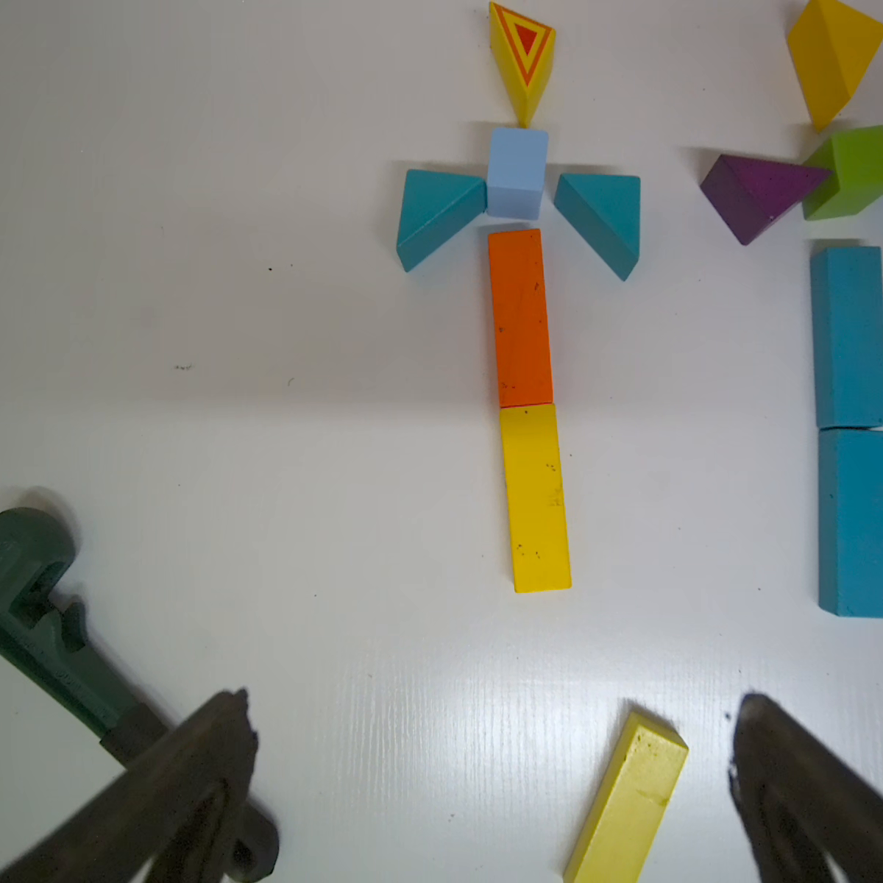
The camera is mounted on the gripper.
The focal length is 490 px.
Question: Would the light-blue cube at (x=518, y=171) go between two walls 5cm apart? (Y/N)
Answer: Y

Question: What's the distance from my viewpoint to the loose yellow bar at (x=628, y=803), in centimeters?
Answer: Its depth is about 24.5cm.

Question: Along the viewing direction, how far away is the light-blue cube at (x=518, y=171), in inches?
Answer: I'd say 9.9in.

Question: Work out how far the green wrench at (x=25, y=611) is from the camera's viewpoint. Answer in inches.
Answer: Looks like 10.0in.

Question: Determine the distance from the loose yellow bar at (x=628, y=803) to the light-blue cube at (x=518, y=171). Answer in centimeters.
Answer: Straight line: 30.2cm.

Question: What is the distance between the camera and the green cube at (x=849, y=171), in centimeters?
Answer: Somewhere near 24.8cm.

